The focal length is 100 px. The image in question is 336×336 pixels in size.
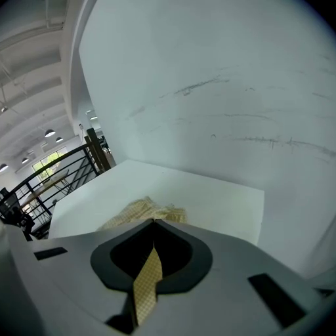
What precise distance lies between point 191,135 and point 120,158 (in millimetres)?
795

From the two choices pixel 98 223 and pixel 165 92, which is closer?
pixel 98 223

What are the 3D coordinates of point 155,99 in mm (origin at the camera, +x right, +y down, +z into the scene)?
(-43, -271, 347)

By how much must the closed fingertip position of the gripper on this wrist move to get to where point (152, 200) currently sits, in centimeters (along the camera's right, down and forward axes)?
(-3.2, 5.2, 21.1)

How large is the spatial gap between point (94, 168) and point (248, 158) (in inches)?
100.53

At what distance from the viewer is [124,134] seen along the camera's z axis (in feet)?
2.08

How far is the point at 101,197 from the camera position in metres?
0.38

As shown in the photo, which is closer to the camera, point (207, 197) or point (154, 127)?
point (207, 197)

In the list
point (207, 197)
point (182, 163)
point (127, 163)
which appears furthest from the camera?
point (127, 163)

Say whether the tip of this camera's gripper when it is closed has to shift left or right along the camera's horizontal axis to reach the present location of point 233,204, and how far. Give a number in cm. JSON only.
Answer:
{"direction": "right", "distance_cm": 18.9}

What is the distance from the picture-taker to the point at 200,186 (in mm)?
317

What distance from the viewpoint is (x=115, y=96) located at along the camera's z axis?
49.5 cm

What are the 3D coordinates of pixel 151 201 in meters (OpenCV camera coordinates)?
(-0.051, 0.108, 0.309)

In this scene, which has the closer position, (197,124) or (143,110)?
(197,124)

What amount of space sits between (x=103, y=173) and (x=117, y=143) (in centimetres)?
30.0

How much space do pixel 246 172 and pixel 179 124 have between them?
10.46 inches

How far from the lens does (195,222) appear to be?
0.701ft

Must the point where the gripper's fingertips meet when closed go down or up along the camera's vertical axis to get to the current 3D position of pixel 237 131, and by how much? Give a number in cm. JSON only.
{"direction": "up", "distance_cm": 15.1}

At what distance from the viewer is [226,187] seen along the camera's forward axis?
28.0 centimetres

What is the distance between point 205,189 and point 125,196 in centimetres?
29.5

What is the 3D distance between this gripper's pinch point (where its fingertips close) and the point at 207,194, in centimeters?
22.4

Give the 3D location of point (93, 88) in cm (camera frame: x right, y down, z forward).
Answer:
(-69.4, -78.1, 64.1)

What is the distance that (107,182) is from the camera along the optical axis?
492 millimetres

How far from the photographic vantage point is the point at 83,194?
0.44 meters

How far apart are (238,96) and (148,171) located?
453 mm

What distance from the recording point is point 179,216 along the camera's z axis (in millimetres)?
235

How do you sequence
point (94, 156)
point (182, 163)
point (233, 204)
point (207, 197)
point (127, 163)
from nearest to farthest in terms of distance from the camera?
point (233, 204) < point (207, 197) < point (182, 163) < point (127, 163) < point (94, 156)
